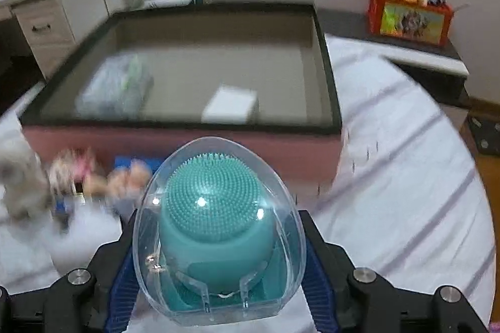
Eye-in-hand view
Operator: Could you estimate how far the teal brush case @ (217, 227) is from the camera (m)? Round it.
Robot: 0.09 metres
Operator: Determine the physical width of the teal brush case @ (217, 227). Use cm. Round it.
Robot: 6 centimetres
